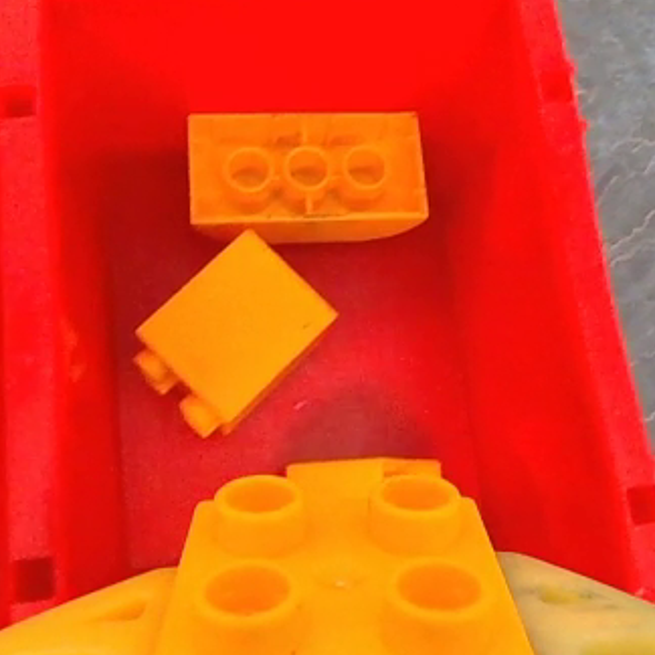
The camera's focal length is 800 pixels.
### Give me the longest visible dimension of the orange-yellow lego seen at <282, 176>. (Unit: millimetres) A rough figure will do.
approximately 63mm

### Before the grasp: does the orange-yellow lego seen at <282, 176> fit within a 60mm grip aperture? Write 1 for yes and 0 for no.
1

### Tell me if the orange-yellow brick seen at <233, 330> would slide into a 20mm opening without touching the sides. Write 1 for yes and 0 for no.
0

